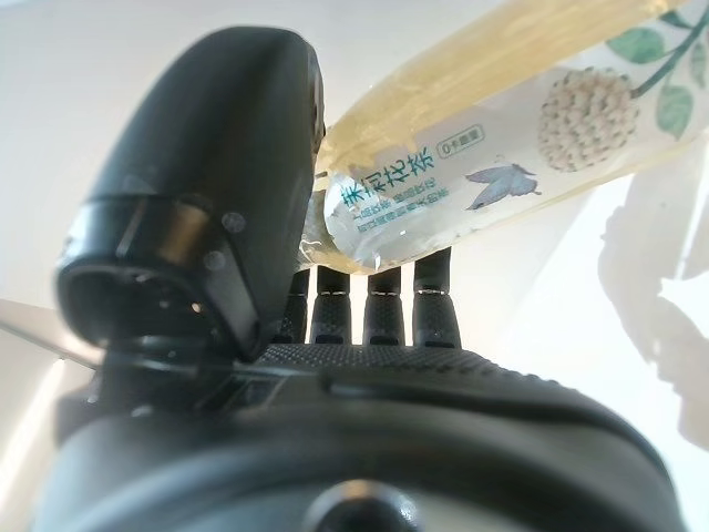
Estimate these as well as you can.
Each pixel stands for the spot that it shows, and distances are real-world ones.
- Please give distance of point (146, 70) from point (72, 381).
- That's roughly 59.1 centimetres.
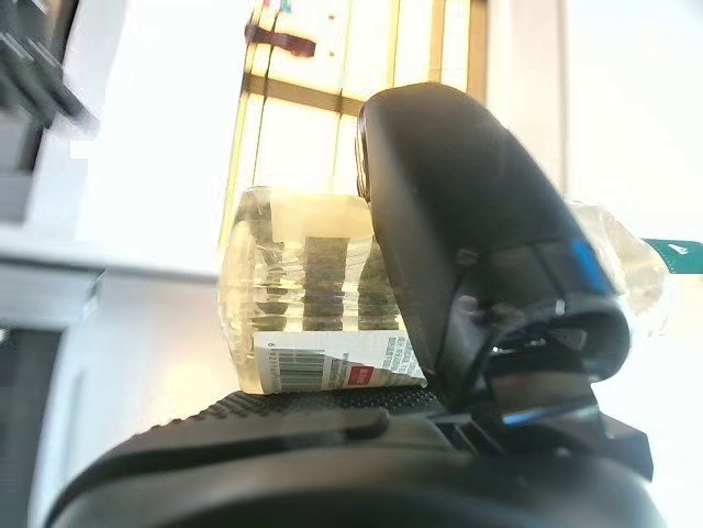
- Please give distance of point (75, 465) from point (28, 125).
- That's roughly 29.7 centimetres.
